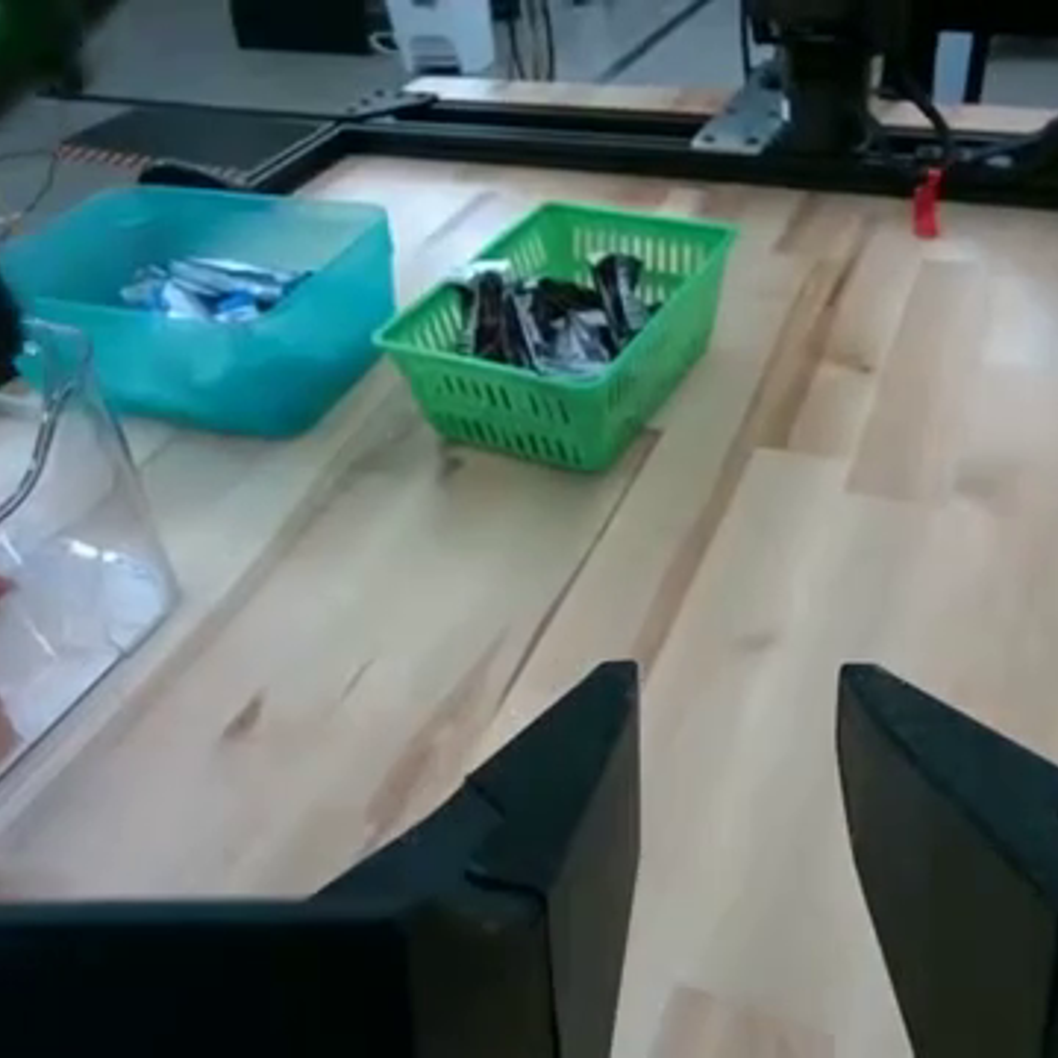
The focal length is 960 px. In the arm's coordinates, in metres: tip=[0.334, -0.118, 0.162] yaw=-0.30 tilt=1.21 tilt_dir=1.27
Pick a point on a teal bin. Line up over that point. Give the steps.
Teal bin: at (210, 333)
Spot straight below the gripper: below the image
Gap right in the image: about -0.204 m
Gap up in the image: about 0.300 m
Image right, in the arm's axes = (cos(yaw), sin(yaw)) = (cos(-0.30), sin(-0.30)) = (0.955, -0.296)
Image up, in the arm's axes = (-sin(yaw), cos(yaw)) = (0.296, 0.955)
Move = gap right * image right + gap up * image up = -0.204 * (0.955, -0.296) + 0.300 * (0.296, 0.955) = (-0.106, 0.347) m
Goal = tip + move = (0.334, -0.118) + (-0.106, 0.347) = (0.228, 0.229) m
Distance to move = sqrt((-0.106)^2 + 0.347^2) = 0.363 m
Lined up before the move (within 0.02 m)? 0.363 >= 0.02, so no
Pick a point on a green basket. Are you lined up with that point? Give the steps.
Green basket: at (562, 324)
Spot straight below the gripper: below the image
Gap right in the image: about -0.052 m
Gap up in the image: about 0.325 m
Image right, in the arm's axes = (cos(yaw), sin(yaw)) = (cos(-0.30), sin(-0.30)) = (0.955, -0.296)
Image up, in the arm's axes = (-sin(yaw), cos(yaw)) = (0.296, 0.955)
Move = gap right * image right + gap up * image up = -0.052 * (0.955, -0.296) + 0.325 * (0.296, 0.955) = (0.047, 0.326) m
Goal = tip + move = (0.334, -0.118) + (0.047, 0.326) = (0.381, 0.208) m
Distance to move = sqrt(0.047^2 + 0.326^2) = 0.329 m
Lined up (within 0.02 m)? 0.329 >= 0.02, so no
